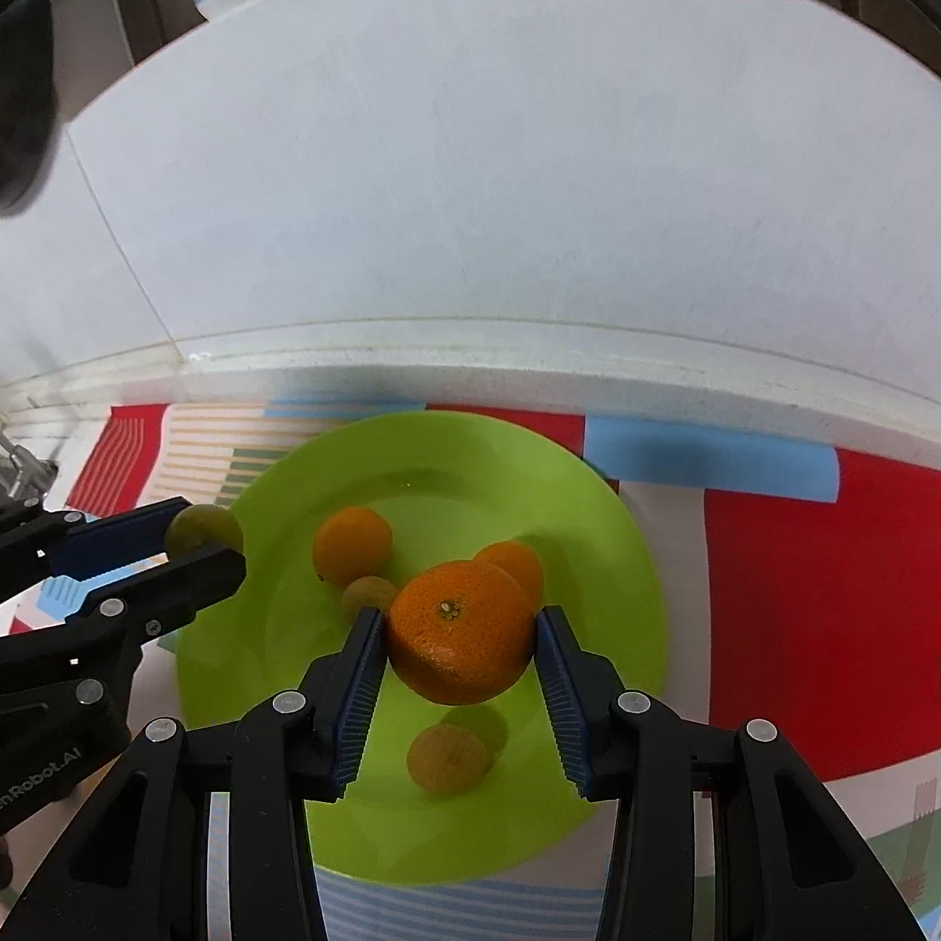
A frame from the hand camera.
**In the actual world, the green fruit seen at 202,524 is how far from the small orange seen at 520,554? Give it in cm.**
Approximately 11.7cm

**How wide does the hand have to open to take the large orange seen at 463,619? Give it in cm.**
Approximately 3.8cm

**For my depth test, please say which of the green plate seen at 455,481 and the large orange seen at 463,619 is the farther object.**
The green plate

